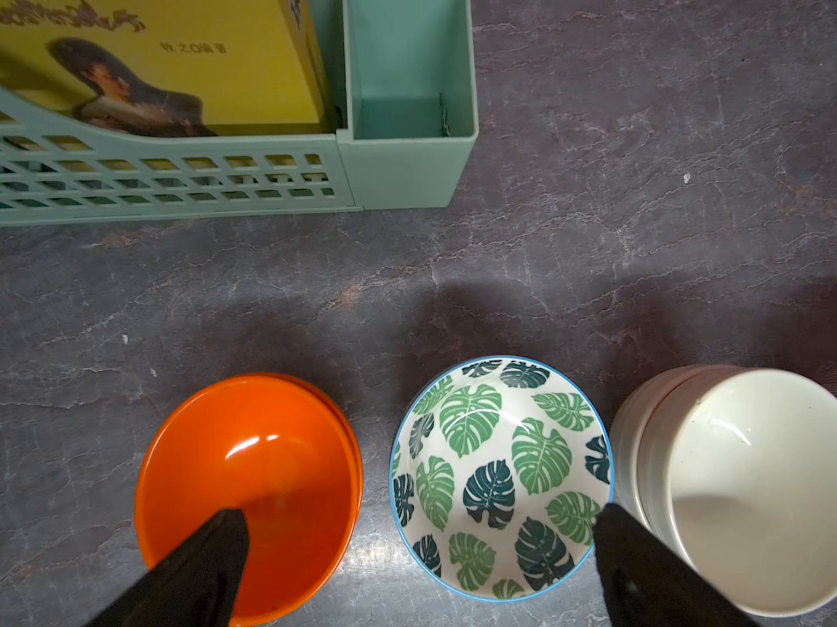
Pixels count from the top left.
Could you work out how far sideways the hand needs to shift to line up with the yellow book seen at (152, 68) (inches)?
4.3 inches to the left
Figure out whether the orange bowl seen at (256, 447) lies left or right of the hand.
left
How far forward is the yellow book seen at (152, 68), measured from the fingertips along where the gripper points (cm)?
11.3 centimetres
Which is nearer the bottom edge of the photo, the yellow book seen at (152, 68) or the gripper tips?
the gripper tips
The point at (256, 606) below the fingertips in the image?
yes
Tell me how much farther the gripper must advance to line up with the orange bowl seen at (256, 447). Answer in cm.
10.2 centimetres
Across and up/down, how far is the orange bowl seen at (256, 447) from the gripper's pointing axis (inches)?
3.9 inches to the left, 3.0 inches down
